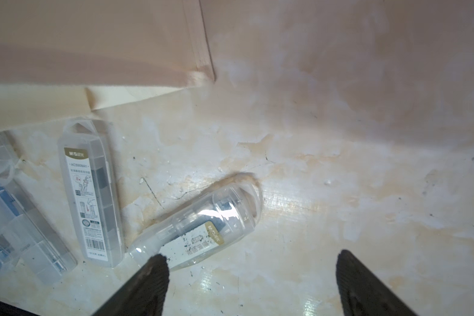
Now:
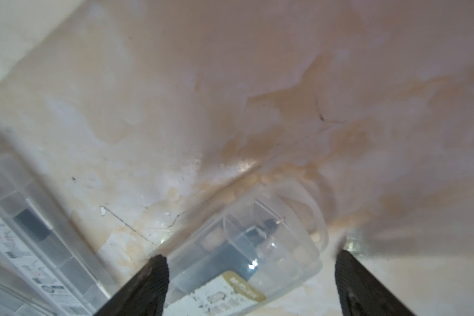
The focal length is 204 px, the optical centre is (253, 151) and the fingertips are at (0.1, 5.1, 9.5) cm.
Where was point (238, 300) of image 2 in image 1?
[208, 242]
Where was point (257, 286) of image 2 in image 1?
[221, 234]
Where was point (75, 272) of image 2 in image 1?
[110, 215]
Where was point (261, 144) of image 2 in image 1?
[239, 163]
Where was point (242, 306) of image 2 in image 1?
[209, 247]
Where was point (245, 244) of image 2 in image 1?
[221, 209]
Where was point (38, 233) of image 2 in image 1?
[102, 183]
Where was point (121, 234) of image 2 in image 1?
[145, 198]
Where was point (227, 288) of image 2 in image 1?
[205, 232]
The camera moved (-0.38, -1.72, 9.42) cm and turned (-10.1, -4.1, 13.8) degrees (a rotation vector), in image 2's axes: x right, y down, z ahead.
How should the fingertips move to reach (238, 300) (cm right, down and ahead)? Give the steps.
Match in image 1: (208, 242)
Lens distortion: small
With the camera's turn undone = (208, 242) rotated by (10.1, 4.1, -13.8) degrees = (242, 207)
Shift in y = 207 - 300 = -93 px
Pixels from centre = 207 - 151 = 56 px
Depth = (focal length * move down - pixels from centre * move ahead) / shift = (204 * (-1.72) - 56 * 9.42) / (-93) = (-350.88 - 527.52) / (-93) = -878.4 / (-93) = 9.4 cm
Right of the camera: about -0.7 cm
Down from the camera: about 6.5 cm
From the fingertips = (right, down, depth) - fingertips = (-0.7, 6.5, 9.4) - (0.1, 5.1, 9.5) = (-0.8, 1.4, -0.1) cm
Would the fingertips close on that exact spot? maybe
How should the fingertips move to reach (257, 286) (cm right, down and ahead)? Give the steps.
Match in image 1: (221, 234)
Lens distortion: small
With the camera's turn undone = (221, 234) rotated by (10.1, 4.1, -13.8) degrees = (252, 198)
Shift in y = 198 - 286 = -88 px
Pixels from centre = 198 - 151 = 47 px
Depth = (focal length * move down - pixels from centre * move ahead) / shift = (204 * (-1.72) - 47 * 9.42) / (-88) = (-350.88 - 442.74) / (-88) = -793.62 / (-88) = 9.0 cm
Right of the camera: about 0.2 cm
Down from the camera: about 5.6 cm
From the fingertips = (right, down, depth) - fingertips = (0.2, 5.6, 9.0) - (0.1, 5.1, 9.5) = (0.1, 0.5, -0.5) cm
Would the fingertips close on that exact spot? yes
